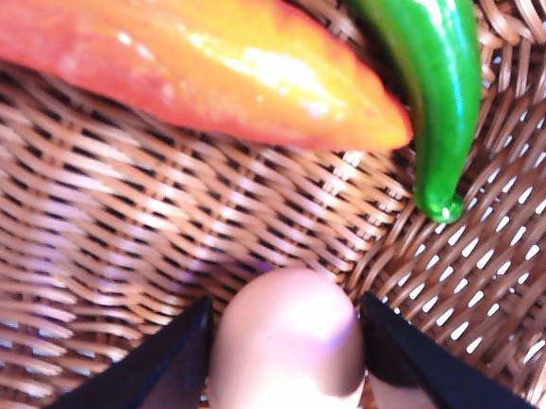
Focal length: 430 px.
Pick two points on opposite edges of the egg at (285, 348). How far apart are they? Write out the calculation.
Actual size ≈ 3.7 cm
Edge pixels: (212, 348), (362, 348)
Size in pixels = 362 - 212 = 150 px
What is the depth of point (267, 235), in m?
0.13
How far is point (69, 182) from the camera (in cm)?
11.2
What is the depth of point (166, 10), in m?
0.07
